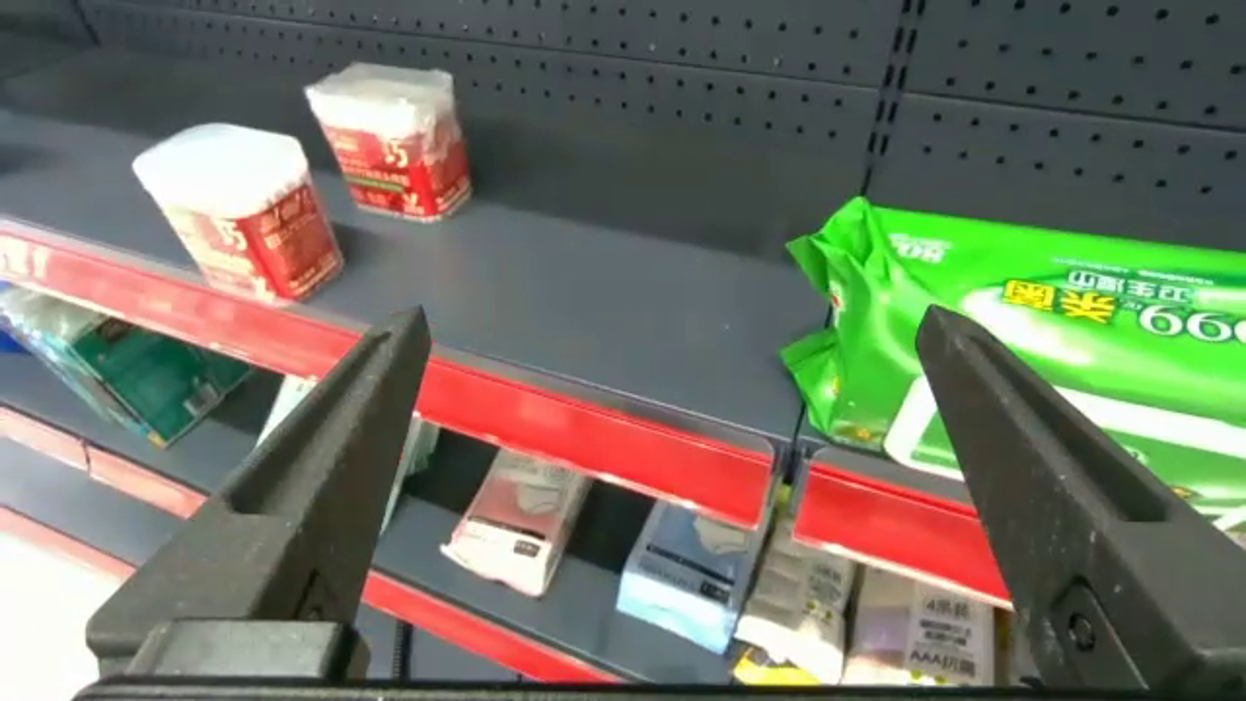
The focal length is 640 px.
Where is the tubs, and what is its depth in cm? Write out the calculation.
Pixel: (246, 205)
Endpoints: (196, 127), (307, 292)
Apparent span = √((307 − 196)² + (292 − 127)²) = 199 px
Real span ≈ 11.2 cm
Distance from the camera = focal length × real span ÷ apparent span = 640 × 11.2 ÷ 199 = 36.0 cm
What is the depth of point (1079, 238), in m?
0.235
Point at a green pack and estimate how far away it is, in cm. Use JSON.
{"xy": [1054, 341], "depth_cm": 20.3}
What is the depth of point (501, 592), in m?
0.681
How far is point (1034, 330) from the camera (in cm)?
20.5
